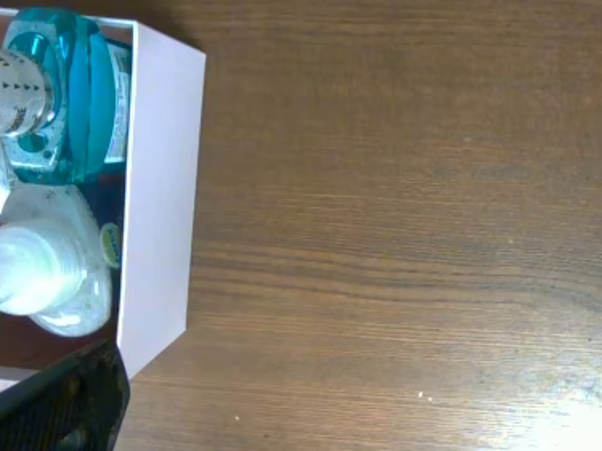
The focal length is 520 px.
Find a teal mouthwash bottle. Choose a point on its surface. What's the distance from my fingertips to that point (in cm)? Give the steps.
Where the fingertips would meet: at (374, 369), depth ≈ 9.5 cm
Teal mouthwash bottle: at (36, 92), depth ≈ 20.4 cm
Forward = object depth - fingertip depth = 20.4 - 9.5 = 10.9 cm
Right of the fingertips ≈ -13.4 cm
Down from the fingertips ≈ -6.9 cm
Distance = √(forward² + right² + down²) = √(10.9² + (-13.4)² + (-6.9)²) = 18.6 cm
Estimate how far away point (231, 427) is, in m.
0.364
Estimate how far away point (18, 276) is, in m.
0.211
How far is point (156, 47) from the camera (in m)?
0.279
